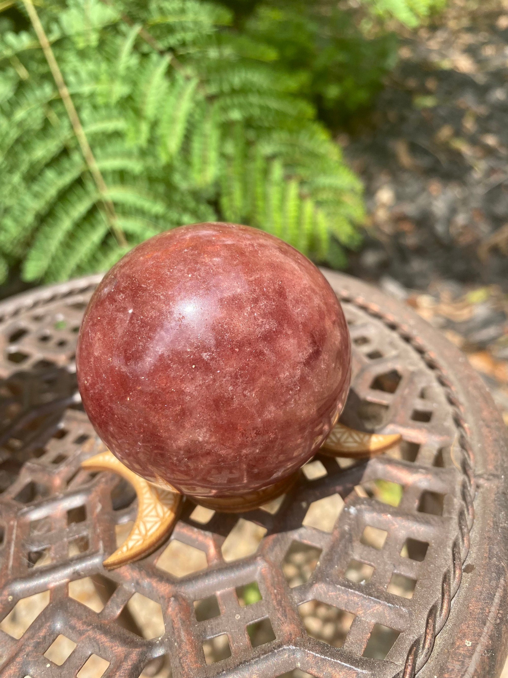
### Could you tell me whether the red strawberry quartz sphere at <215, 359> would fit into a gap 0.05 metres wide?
no

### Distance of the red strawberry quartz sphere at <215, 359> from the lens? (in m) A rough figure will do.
approx. 0.24 metres

